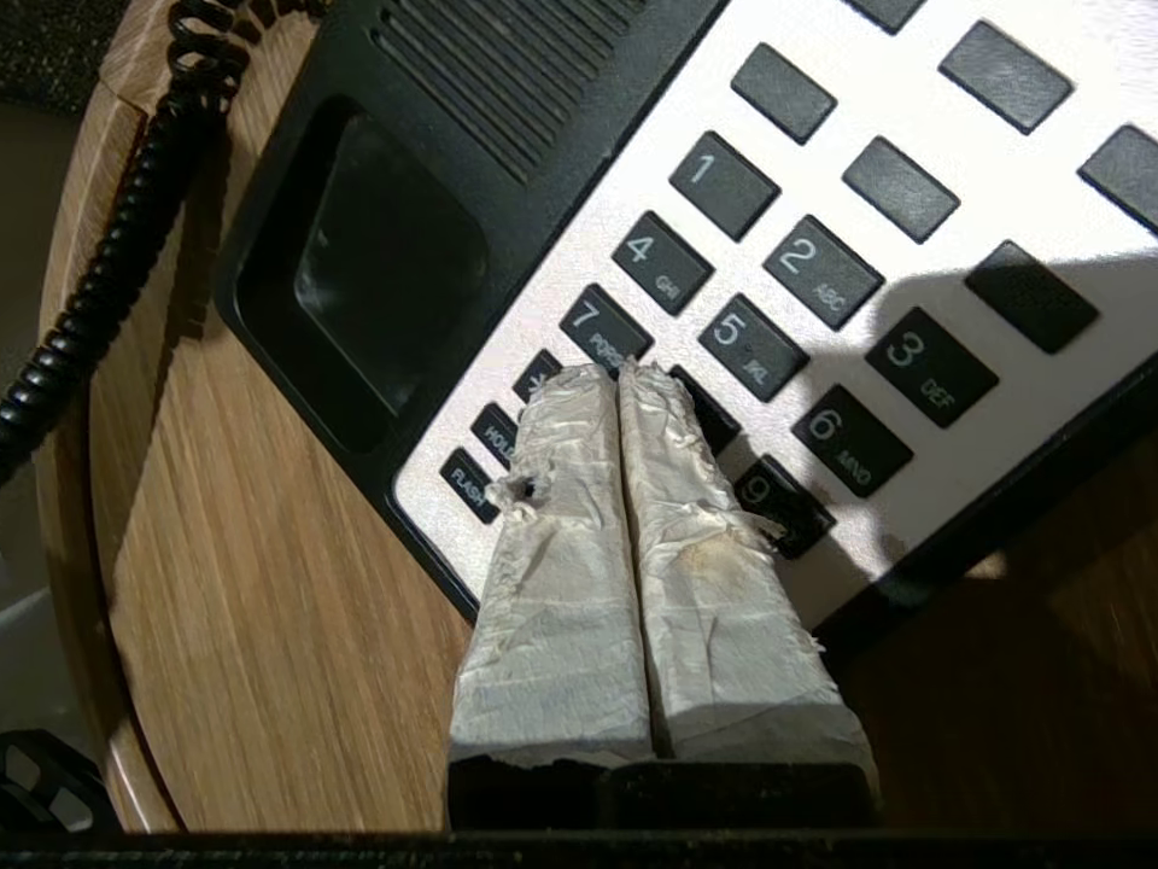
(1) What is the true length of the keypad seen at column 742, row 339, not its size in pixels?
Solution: A ruler laid along the keypad seen at column 742, row 339 would read about 0.015 meters.
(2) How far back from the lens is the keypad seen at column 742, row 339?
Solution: The picture puts the keypad seen at column 742, row 339 at a depth of 0.120 meters.
